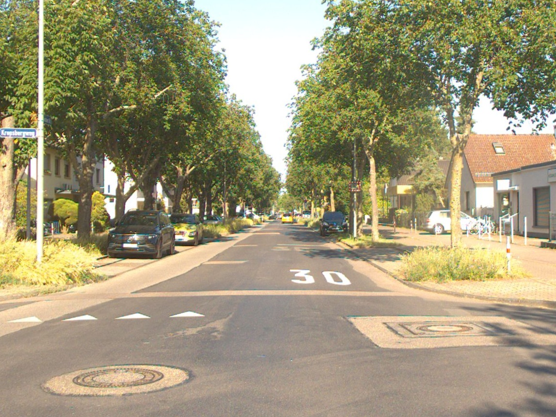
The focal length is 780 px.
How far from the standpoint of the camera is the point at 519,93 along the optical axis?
19.7 meters

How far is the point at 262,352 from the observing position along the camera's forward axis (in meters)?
8.38

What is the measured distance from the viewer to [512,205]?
43.0 meters

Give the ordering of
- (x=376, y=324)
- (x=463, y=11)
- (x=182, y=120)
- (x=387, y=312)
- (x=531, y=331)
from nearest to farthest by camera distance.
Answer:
(x=531, y=331) < (x=376, y=324) < (x=387, y=312) < (x=463, y=11) < (x=182, y=120)

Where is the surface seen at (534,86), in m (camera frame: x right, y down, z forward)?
(5.88, -2.68, 17.63)

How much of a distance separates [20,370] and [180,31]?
79.7 ft

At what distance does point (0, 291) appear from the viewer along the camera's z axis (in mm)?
15746

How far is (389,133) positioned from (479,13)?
2536cm

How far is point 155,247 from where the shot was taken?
2762 centimetres

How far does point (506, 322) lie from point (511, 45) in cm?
1013

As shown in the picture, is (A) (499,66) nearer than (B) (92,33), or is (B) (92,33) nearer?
(A) (499,66)

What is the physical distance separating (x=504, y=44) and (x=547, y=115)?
207 cm

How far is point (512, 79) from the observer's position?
54.5 feet

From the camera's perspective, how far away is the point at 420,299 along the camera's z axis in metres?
13.8

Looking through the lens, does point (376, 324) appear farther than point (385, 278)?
No

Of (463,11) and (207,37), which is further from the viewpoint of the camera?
(207,37)

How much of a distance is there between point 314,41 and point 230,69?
15.3ft

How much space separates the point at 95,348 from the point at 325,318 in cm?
340

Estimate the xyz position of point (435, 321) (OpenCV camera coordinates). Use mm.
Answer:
(2137, 1464, 10570)

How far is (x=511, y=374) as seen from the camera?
7.10m

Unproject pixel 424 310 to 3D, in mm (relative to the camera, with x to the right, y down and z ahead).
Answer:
(2221, 1471, 11826)

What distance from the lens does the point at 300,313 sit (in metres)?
11.6

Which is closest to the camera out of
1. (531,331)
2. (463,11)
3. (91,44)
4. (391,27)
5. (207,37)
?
(531,331)
